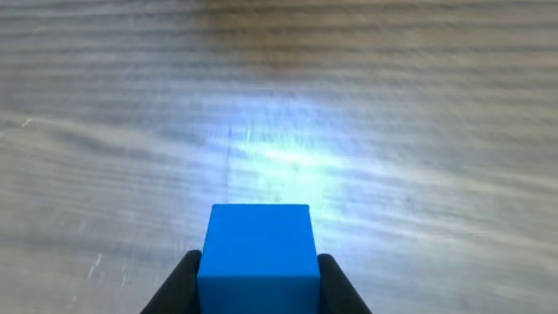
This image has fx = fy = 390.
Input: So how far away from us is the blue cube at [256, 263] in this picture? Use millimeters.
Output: The camera is 81 mm from the blue cube at [256, 263].
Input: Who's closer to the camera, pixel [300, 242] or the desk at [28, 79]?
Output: Pixel [300, 242] sits closer.
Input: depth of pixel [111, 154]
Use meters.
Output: 0.204 m or so.
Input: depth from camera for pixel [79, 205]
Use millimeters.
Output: Around 215 mm.
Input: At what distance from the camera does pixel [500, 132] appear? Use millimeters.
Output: The depth is 200 mm.
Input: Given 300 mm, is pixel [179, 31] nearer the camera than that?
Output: Yep.
